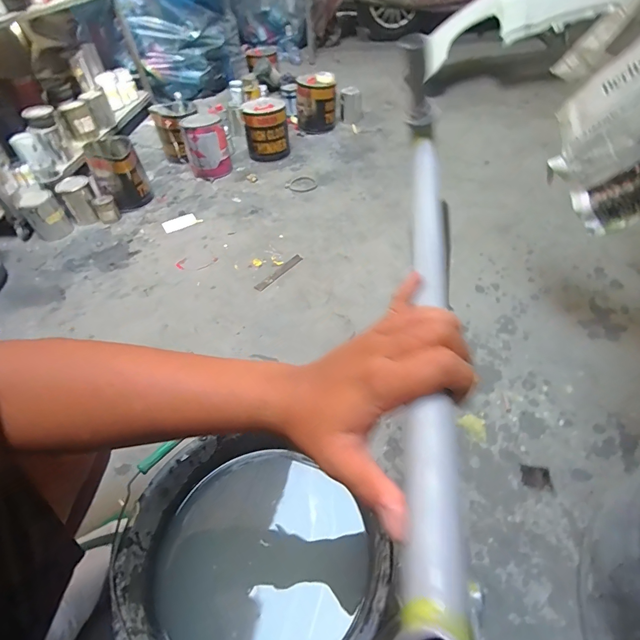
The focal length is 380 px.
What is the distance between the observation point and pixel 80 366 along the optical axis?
11.48 inches

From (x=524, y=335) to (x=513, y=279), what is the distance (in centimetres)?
19.5

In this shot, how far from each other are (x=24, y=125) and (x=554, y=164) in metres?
1.768

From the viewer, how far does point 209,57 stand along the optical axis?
6.730ft

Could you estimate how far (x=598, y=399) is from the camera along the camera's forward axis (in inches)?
30.20

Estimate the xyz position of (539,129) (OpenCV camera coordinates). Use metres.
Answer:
(0.844, -0.733, 1.443)

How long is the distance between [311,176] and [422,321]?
134.4cm

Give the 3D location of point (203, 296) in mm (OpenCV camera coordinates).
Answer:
(-316, -63, 1022)

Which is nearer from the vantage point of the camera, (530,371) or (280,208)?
(530,371)

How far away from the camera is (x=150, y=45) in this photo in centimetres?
192.7

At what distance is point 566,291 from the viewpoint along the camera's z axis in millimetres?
965

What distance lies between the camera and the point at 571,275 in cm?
100.2

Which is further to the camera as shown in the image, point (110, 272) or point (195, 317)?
point (110, 272)

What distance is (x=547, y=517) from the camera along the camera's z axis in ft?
1.987

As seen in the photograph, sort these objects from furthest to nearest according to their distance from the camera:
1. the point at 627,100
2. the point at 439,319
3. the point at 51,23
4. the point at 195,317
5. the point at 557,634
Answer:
the point at 51,23, the point at 195,317, the point at 627,100, the point at 557,634, the point at 439,319

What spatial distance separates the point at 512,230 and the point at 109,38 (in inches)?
80.80

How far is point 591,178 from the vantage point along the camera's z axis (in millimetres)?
704

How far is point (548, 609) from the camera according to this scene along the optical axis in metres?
0.538

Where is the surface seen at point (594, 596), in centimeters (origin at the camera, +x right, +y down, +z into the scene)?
(37.2, 37.5, 50.9)

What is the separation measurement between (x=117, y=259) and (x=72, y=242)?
8.34 inches

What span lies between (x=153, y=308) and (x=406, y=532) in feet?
3.188

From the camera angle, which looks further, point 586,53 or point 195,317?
point 195,317

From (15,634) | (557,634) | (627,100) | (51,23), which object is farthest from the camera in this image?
(51,23)
